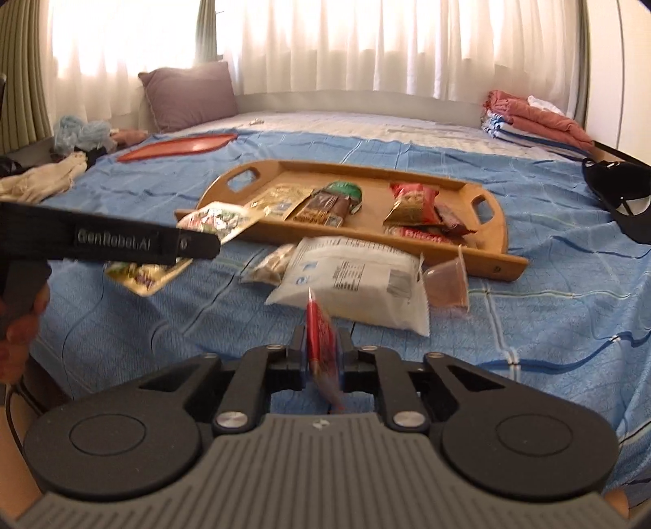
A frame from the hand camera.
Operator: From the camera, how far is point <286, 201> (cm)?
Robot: Roughly 37.1 cm from the viewpoint.
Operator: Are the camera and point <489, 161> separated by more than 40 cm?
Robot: Yes.
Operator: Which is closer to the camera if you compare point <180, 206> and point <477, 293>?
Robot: The closer one is point <477, 293>.
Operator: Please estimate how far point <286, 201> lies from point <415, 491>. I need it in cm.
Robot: approx 35.7 cm
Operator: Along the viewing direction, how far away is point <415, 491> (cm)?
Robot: About 3.7 cm from the camera.
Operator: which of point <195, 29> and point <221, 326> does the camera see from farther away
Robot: That would be point <195, 29>.
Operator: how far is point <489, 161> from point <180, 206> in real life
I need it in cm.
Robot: That's roughly 70.4 cm.
